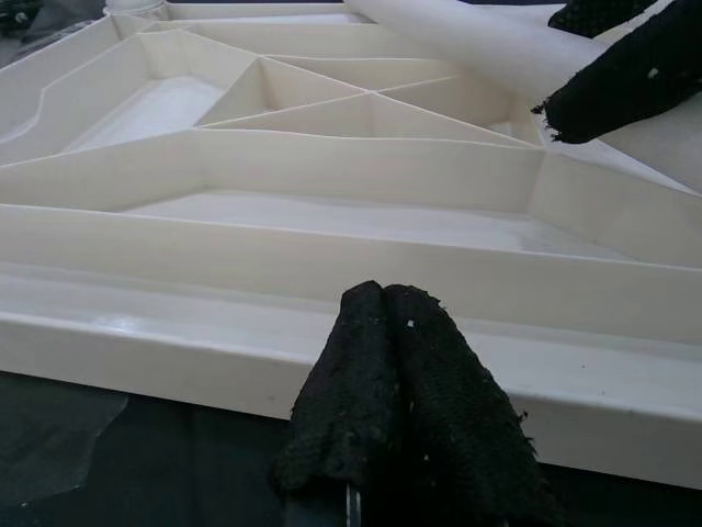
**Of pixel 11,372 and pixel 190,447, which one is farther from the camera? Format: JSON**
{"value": "pixel 11,372"}

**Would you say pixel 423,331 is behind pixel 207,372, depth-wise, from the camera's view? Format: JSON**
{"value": false}

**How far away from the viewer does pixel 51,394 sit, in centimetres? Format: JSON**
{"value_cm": 15.4}

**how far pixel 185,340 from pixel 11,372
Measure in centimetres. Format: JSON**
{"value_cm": 8.5}

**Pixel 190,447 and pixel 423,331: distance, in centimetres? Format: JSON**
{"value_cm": 10.3}

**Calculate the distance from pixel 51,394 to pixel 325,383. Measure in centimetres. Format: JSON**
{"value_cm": 13.8}

